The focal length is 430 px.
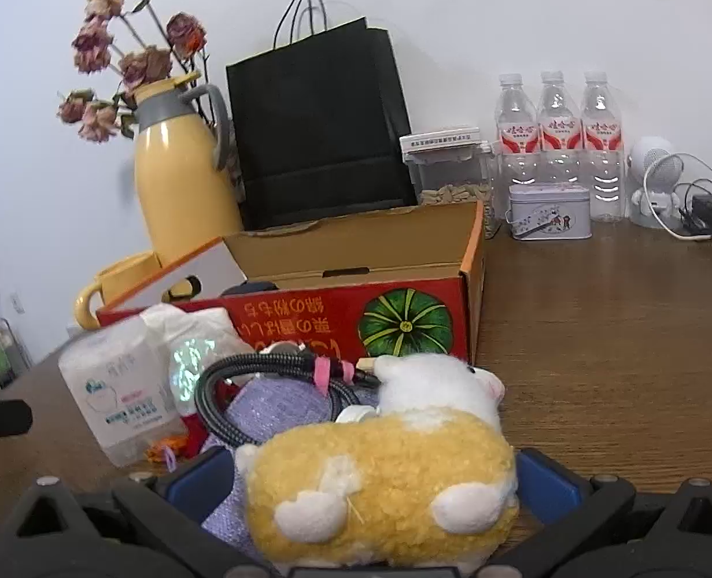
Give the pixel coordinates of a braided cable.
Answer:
(255, 365)

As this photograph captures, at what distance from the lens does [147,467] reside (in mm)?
237

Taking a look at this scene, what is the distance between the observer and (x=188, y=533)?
0.06m

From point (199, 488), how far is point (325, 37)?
596mm

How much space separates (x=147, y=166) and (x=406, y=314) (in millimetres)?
463

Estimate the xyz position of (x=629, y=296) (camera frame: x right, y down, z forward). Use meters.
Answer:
(0.240, 0.000, 0.325)

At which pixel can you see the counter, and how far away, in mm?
(634, 348), 251 mm

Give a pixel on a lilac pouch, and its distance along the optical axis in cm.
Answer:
[269, 411], 20.1 cm

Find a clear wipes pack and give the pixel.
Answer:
(120, 389)

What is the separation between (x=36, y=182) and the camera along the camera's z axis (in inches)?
40.59

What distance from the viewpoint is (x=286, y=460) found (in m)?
0.13

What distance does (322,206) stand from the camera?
0.63m

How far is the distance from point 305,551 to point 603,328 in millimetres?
272

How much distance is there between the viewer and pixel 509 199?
521mm

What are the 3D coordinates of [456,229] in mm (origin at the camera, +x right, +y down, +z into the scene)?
(106, -65, 450)

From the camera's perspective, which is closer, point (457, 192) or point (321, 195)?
point (457, 192)

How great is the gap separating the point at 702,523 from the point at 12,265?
1840mm

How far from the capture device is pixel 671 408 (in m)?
0.19

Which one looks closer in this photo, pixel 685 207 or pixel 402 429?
pixel 402 429

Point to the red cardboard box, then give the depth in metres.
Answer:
[351,325], 0.270 metres

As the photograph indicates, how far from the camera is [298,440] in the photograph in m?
0.13

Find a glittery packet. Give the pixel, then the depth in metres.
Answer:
[191, 360], 0.245 metres

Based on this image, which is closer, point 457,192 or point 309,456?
point 309,456
